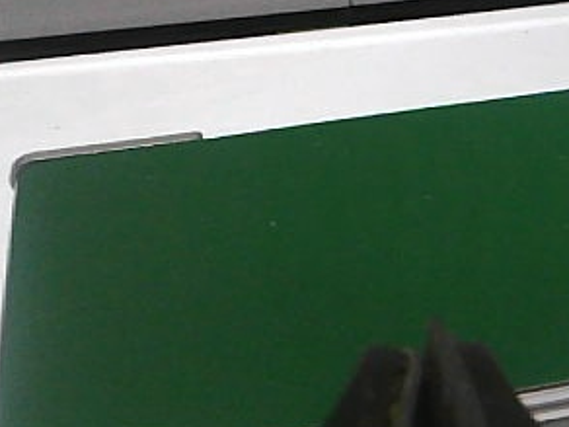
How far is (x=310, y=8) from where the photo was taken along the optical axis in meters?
0.573

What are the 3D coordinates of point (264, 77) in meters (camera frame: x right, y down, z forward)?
(-0.012, -0.078, 0.553)

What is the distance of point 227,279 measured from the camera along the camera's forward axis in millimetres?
371

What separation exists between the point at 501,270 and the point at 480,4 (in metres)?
0.267

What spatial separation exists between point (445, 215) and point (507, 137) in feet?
0.175

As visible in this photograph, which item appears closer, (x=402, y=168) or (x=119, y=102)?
(x=402, y=168)

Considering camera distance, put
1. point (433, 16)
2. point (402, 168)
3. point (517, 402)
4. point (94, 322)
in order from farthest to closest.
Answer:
point (433, 16) → point (402, 168) → point (94, 322) → point (517, 402)

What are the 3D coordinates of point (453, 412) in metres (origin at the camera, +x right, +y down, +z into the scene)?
(0.017, 0.020, 0.095)

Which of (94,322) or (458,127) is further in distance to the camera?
(458,127)

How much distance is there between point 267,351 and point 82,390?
64 millimetres

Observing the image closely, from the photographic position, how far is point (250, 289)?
1.205ft

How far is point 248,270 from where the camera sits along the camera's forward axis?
0.374 meters

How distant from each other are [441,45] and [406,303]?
247mm

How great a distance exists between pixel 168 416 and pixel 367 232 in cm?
10.4

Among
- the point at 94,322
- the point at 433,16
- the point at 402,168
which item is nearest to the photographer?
the point at 94,322

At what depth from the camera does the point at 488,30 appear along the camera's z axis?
22.22 inches

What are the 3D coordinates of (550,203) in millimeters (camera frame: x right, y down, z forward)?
(108, -4, 380)

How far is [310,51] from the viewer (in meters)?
0.564

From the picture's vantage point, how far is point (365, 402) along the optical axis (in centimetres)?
9.6

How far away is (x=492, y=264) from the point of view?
0.363m

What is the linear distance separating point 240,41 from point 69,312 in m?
0.256

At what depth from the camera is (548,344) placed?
0.336 m
